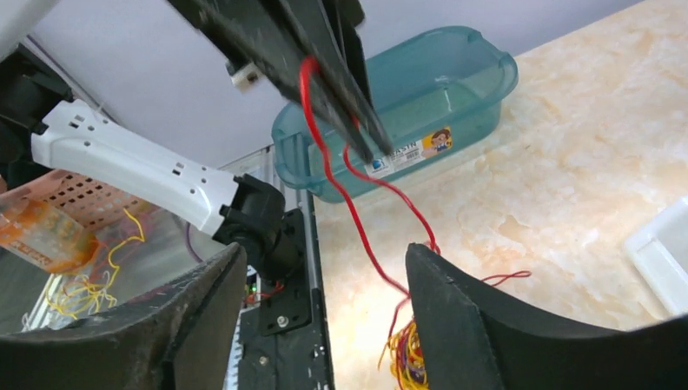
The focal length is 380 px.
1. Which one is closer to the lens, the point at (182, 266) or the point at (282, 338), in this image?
The point at (282, 338).
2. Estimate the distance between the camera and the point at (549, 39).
About 68.7 cm.
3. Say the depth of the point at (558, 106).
About 53.6 cm.
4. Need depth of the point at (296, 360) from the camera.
About 43.7 cm.
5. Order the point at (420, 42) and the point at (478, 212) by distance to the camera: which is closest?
The point at (478, 212).
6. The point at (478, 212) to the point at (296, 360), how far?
About 28.4 cm.
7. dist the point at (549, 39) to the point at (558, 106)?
About 22.9 cm.
